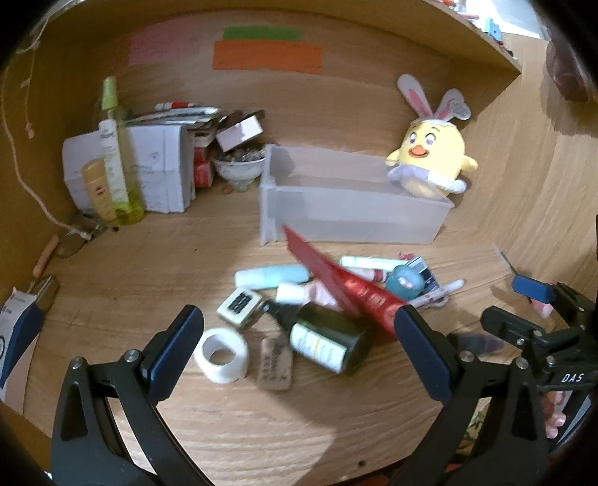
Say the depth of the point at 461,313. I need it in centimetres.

20.8 cm.

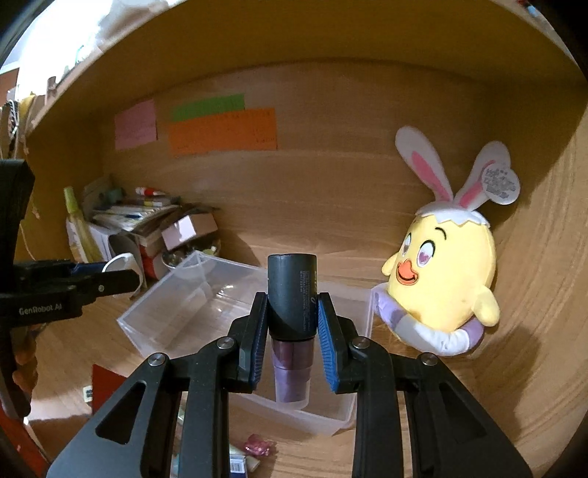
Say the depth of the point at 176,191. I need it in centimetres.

39.0 cm.

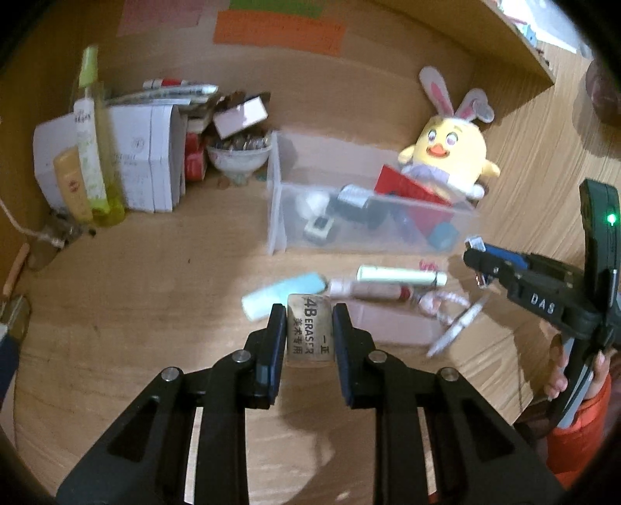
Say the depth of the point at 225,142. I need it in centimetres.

29.4 cm.

